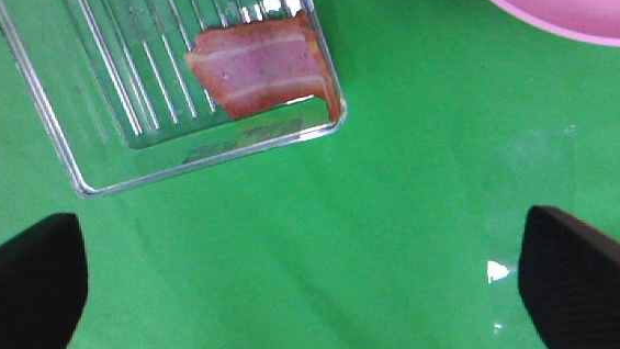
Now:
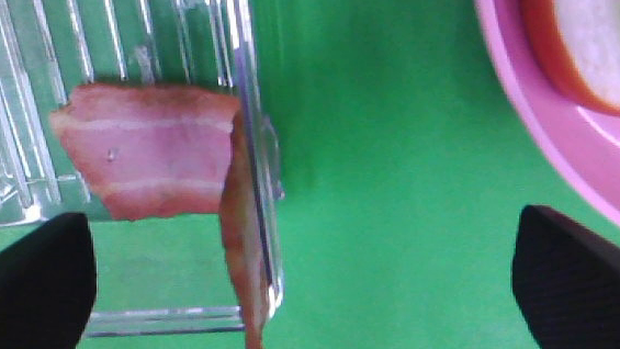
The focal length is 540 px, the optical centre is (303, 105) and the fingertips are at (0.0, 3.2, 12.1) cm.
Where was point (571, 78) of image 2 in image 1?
out of view
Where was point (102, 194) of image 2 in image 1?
[223, 103]
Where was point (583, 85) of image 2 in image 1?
out of view
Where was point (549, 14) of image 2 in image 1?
out of view
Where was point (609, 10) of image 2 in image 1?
out of view
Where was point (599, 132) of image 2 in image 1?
out of view
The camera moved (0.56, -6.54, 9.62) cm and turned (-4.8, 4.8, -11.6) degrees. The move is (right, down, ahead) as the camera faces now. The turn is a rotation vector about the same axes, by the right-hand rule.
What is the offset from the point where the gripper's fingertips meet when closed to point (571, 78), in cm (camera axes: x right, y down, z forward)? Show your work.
In image 1: out of view, so can't triangulate
Estimated depth ≈ 14.6 cm
Right of the camera = (x - centre x) · depth / focal length = (571 - 303) · 14.6 / 540 = 7.2 cm
Down from the camera = (y - centre y) · depth / focal length = (78 - 105) · 14.6 / 540 = -0.7 cm
Offset = (right, down, depth) - fingertips = (7.2, -0.7, 14.6) - (0.0, 3.2, 12.1) = (7.2, -3.9, 2.5) cm
Would the fingertips close on that exact spot? no
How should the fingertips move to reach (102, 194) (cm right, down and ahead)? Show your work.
In image 1: (223, 103)
Lens distortion: small
With the camera's turn undone = (223, 103) rotated by (4.8, -4.8, 11.6) degrees = (183, 36)
Disparity in y = 36 - 194 = -158 px
Pixels from centre = 36 - 105 = -69 px
Depth = (focal length · move down - pixels from centre · move ahead) / disparity = (540 · (-6.54) - (-69) · 9.62) / (-158) = (-3531.6 - (-663.78)) / (-158) = -2867.82 / (-158) = 18.2 cm
Right of the camera = (x - centre x) · depth / focal length = (102 - 303) · 18.2 / 540 = -6.8 cm
Down from the camera = (y - centre y) · depth / focal length = (194 - 105) · 18.2 / 540 = 3.0 cm
Offset = (right, down, depth) - fingertips = (-6.8, 3.0, 18.2) - (0.0, 3.2, 12.1) = (-6.8, -0.2, 6.1) cm
Would the fingertips close on that exact spot? no
